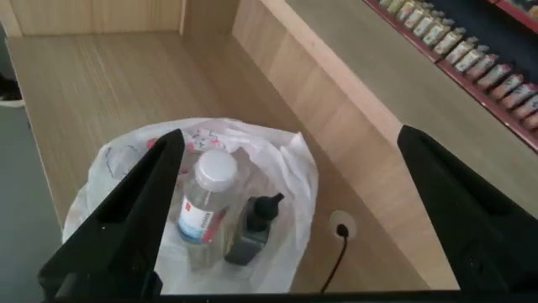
(1) If you measured from the camera, would the black bottle or the bag be closer?
Solution: black bottle
(2) Let's figure out how wide the black bottle is. (Unit: centimetres) Leave out the unit.
Solution: 4.1
